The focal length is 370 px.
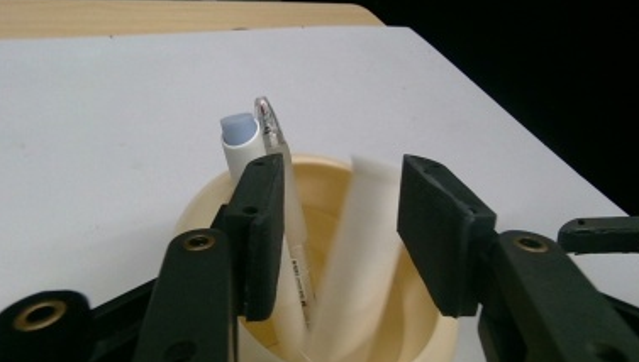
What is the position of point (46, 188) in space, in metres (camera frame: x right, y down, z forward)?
(-0.154, 0.004, 0.203)

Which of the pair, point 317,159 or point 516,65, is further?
point 516,65

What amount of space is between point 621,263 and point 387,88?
0.275 meters

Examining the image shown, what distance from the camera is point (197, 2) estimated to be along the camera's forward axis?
1.376 feet

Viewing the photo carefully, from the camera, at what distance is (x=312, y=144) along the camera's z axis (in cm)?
29.8

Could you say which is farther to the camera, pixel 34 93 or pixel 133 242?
pixel 34 93

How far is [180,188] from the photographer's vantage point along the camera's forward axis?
0.760 feet

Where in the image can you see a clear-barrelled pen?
(294, 217)

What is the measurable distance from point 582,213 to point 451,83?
20.4 centimetres

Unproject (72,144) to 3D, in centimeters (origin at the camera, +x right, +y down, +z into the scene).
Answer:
(-15.5, -2.3, 22.7)

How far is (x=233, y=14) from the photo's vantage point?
1.401 feet

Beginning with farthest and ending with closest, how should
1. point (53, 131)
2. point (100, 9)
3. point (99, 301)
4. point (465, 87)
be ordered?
point (465, 87) → point (100, 9) → point (53, 131) → point (99, 301)

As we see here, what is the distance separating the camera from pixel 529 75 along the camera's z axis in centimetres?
61.4

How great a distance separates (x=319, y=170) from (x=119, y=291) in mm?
122

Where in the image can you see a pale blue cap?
(238, 127)

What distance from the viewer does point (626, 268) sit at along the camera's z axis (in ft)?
1.094

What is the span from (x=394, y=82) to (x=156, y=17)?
25.9 cm

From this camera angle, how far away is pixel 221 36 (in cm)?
35.4

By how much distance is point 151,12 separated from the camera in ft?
1.235
